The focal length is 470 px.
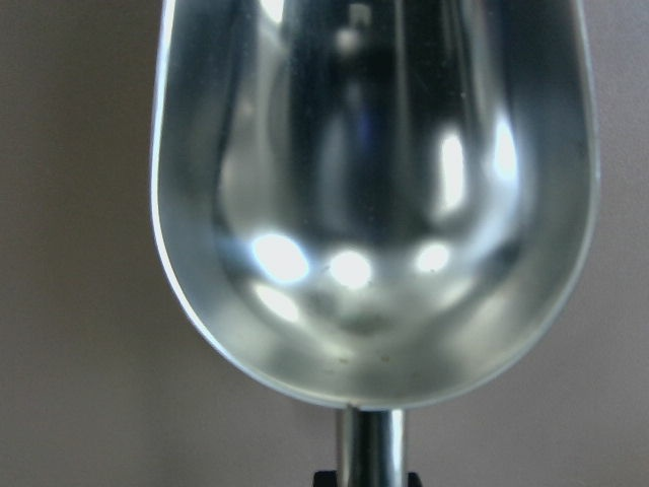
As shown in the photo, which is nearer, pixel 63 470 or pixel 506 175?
pixel 506 175

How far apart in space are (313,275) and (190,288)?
31 millimetres

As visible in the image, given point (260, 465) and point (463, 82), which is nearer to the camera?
point (463, 82)

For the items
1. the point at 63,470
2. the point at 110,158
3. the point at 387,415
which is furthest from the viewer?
the point at 63,470

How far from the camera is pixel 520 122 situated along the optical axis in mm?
124

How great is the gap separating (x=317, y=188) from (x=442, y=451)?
5.00 inches

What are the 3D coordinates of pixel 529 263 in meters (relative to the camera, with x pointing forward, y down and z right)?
(0.122, 0.006, 0.053)

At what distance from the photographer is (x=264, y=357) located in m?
0.111

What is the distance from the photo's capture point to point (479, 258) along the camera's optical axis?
123mm

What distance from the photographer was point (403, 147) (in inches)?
4.87

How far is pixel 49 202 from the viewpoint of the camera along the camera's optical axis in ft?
0.471

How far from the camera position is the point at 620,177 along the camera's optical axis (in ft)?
0.499

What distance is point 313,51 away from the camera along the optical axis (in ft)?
0.402

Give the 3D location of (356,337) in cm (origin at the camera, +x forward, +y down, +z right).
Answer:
(11.8, 2.4, 0.8)

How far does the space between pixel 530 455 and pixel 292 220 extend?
14.8 centimetres

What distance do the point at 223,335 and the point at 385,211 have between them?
0.169 ft

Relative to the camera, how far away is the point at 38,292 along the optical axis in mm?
154

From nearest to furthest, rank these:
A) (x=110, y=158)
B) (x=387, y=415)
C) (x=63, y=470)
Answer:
(x=387, y=415), (x=110, y=158), (x=63, y=470)

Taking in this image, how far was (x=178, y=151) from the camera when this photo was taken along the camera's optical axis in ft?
0.390

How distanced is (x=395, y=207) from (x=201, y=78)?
0.060 m

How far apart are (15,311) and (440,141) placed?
14.6 centimetres

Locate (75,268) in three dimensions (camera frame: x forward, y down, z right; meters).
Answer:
(0.151, 0.009, -0.081)

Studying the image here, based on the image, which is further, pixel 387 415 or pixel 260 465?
pixel 260 465
